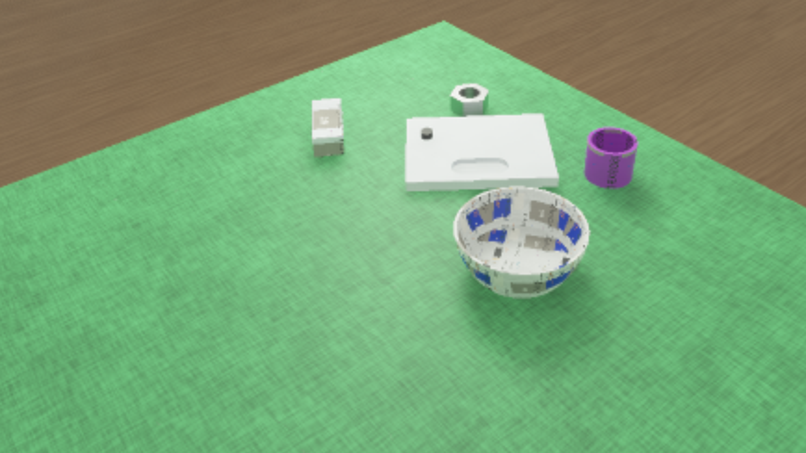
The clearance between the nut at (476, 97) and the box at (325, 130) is 12 centimeters.
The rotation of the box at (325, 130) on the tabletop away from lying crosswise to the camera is 85 deg.
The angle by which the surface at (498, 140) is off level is 0 deg.
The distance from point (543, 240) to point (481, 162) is 13 centimeters.
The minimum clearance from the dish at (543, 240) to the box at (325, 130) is 19 centimeters.
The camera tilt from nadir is 50 deg.
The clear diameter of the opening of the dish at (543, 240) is 11 centimeters.
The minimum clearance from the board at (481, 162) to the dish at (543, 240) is 6 centimeters.
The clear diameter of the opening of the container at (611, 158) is 4 centimeters.
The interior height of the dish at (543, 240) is 3 centimeters.
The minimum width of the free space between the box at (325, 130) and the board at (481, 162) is 7 centimeters.
